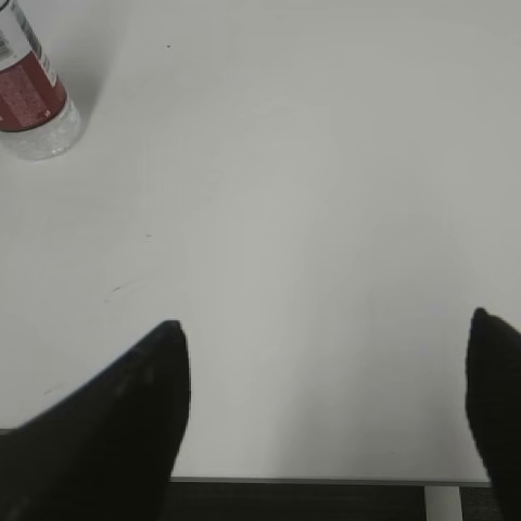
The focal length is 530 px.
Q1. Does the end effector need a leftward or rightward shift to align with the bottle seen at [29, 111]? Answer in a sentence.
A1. To center on the bottle seen at [29, 111], the arm must translate left.

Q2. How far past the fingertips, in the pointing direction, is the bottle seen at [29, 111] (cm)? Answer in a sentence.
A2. The remaining forward travel before the fingers are even with the bottle seen at [29, 111] is 30.4 cm.

